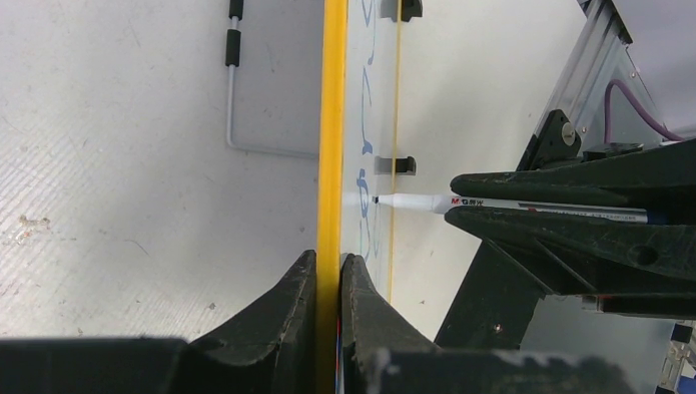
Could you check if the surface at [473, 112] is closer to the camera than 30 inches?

Yes

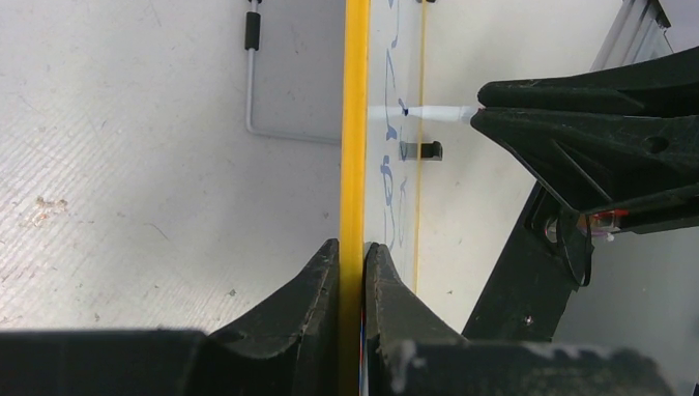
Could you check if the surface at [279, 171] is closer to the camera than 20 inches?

Yes

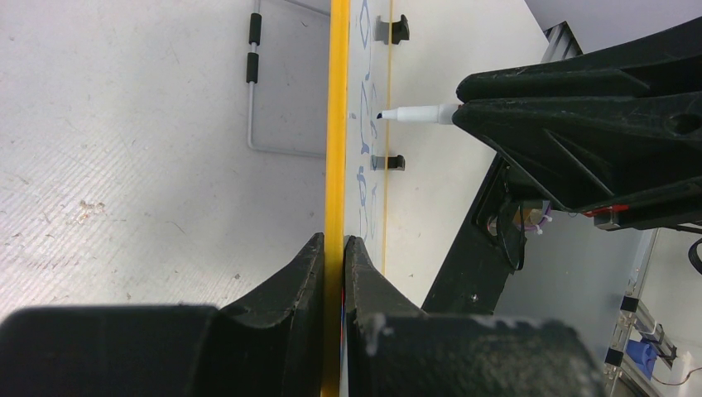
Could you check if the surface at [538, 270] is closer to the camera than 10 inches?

No

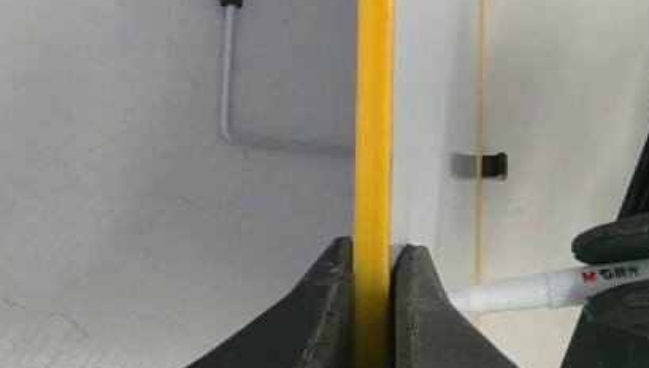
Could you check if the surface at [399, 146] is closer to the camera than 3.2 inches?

No

